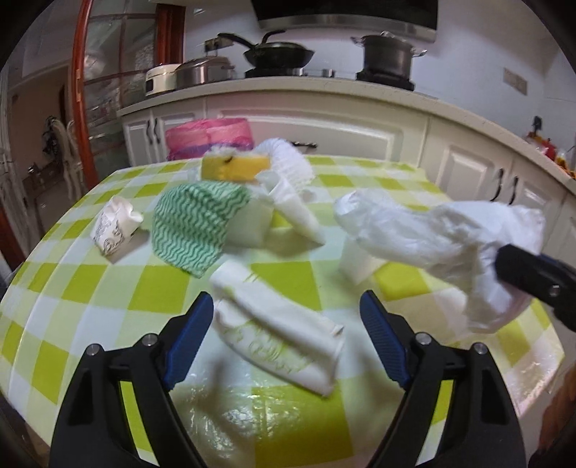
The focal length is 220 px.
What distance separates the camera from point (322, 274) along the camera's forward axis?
200 millimetres

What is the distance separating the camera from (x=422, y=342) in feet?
0.22

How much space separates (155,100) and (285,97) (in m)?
0.65

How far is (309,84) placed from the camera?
0.50 metres

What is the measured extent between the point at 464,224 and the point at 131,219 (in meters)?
0.29

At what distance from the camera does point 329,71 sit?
0.55 metres

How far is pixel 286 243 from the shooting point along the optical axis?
234 millimetres

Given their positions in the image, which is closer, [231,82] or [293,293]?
[293,293]

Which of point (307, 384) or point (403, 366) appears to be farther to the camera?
point (307, 384)

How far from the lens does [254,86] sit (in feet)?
1.84

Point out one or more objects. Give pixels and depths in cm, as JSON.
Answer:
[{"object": "white paper packet", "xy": [273, 338], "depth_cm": 11.9}, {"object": "green wavy cloth", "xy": [194, 223], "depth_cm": 19.5}, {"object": "crushed paper cup", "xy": [115, 227], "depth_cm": 18.6}, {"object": "yellow sponge", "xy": [233, 167], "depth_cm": 19.4}]

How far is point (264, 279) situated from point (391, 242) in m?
0.12

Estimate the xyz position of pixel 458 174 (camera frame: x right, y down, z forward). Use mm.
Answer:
(478, -177, 468)

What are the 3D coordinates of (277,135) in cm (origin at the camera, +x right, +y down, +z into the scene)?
(-3.1, -32.2, 65.6)

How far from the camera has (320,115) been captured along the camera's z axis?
563 millimetres

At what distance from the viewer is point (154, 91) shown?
93.1 centimetres

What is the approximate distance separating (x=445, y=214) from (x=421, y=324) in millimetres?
104

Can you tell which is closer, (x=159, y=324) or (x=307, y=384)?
(x=307, y=384)
